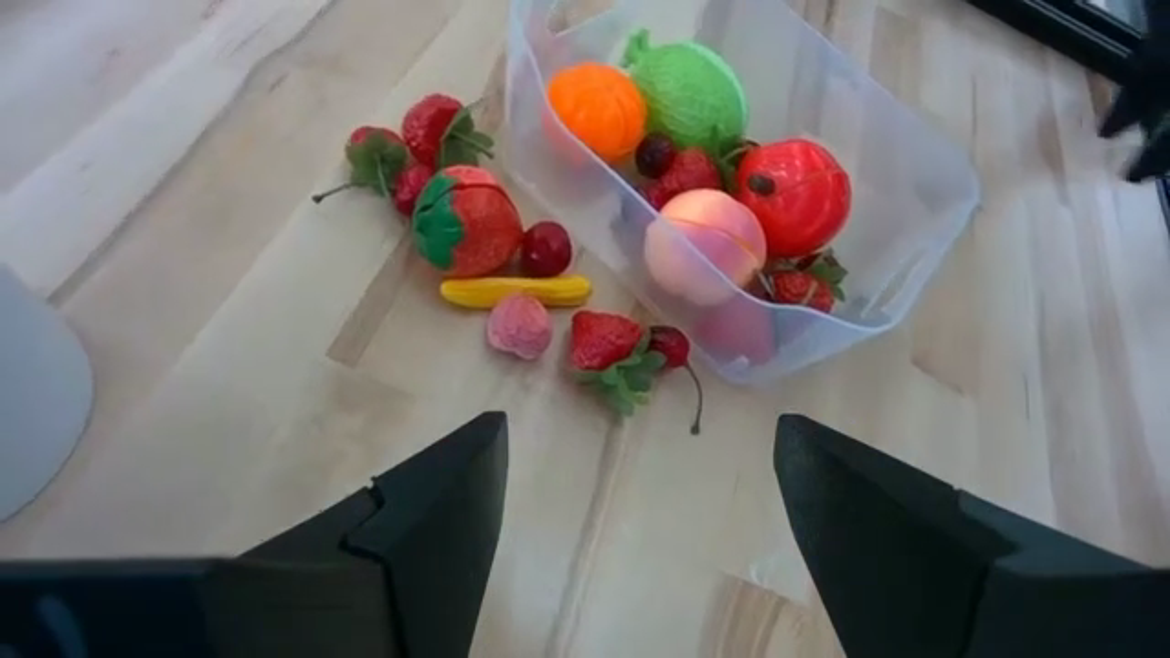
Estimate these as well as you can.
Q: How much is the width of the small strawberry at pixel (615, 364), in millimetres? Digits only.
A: 43
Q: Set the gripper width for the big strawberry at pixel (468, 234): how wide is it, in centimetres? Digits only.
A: 4.1
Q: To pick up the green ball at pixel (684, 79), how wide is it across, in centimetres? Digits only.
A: 4.7
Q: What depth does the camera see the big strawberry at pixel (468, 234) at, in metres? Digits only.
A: 0.233
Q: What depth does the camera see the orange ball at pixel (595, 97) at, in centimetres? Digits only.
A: 28.2
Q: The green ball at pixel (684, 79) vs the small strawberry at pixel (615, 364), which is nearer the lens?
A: small strawberry
